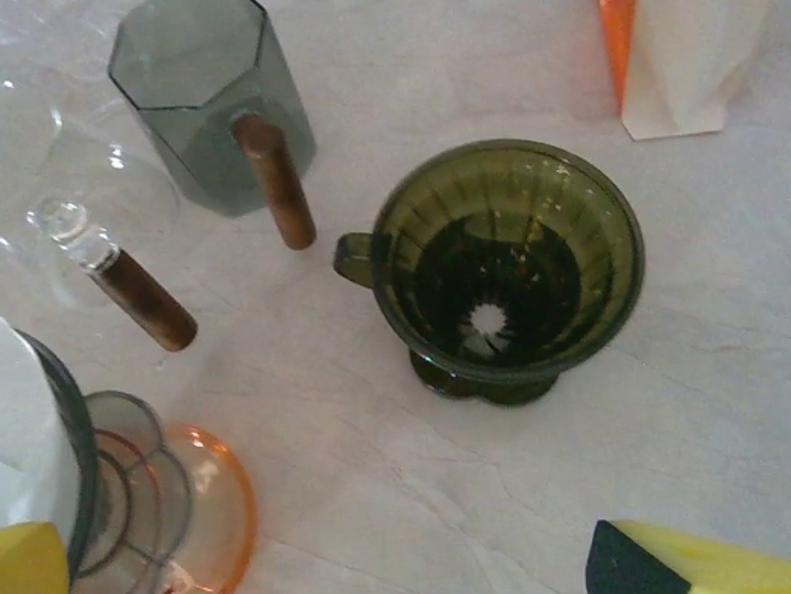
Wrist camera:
Question: If the green dripper and the brown-tipped handle at x=149, y=303 were accidentally swapped, on which side of the green dripper would the brown-tipped handle at x=149, y=303 then be, left or right?
Answer: right

Question: If the image is rotated 180 degrees, which side of the green dripper does the wooden handle at x=277, y=183 end up on: left or right?
Answer: right

Question: If the brown-tipped handle at x=149, y=303 were turned to face toward the wooden handle at x=277, y=183, which way would it face in the image, right or left?
Answer: right

